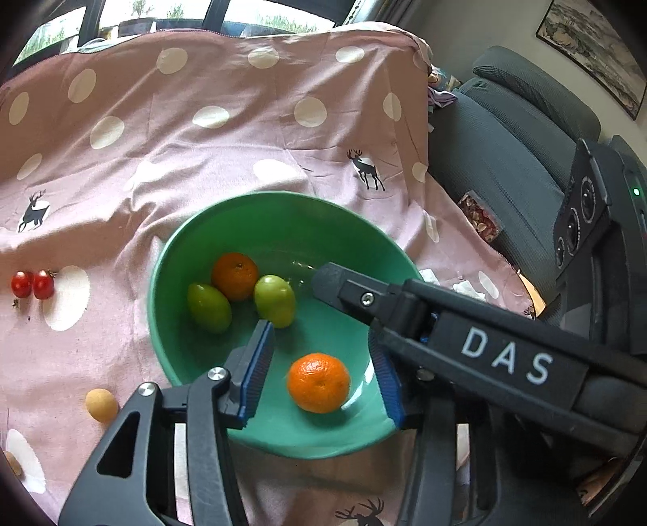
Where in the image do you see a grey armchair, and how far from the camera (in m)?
(505, 141), 0.510 m

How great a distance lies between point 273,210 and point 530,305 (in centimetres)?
57.7

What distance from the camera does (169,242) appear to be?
13.6cm

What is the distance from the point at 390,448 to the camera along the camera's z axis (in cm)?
16.2

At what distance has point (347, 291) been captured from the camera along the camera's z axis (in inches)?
3.83

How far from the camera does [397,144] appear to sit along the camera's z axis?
0.49 metres

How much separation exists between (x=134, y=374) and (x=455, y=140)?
30.50 inches

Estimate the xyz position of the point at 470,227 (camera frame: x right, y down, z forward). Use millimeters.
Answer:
(333, -85, 492)

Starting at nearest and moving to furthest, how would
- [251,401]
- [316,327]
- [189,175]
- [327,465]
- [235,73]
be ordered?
1. [251,401]
2. [327,465]
3. [316,327]
4. [189,175]
5. [235,73]

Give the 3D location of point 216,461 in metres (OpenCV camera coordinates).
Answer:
(-0.026, 0.047, 0.041)

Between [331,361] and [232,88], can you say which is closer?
[331,361]

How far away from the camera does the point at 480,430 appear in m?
0.05

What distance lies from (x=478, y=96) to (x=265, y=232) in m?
0.89

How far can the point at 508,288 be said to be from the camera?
1.489 ft

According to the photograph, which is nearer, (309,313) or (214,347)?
(214,347)

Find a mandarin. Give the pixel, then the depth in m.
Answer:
[234, 275], 0.191 m

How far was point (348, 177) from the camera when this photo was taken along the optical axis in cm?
42.4

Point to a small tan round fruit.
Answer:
(101, 404)

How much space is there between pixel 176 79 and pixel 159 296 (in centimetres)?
45.2

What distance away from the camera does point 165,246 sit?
0.438 ft

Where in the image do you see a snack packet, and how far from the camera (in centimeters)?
[479,218], 47.7 centimeters

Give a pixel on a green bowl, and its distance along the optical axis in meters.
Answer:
[259, 198], 0.198 meters
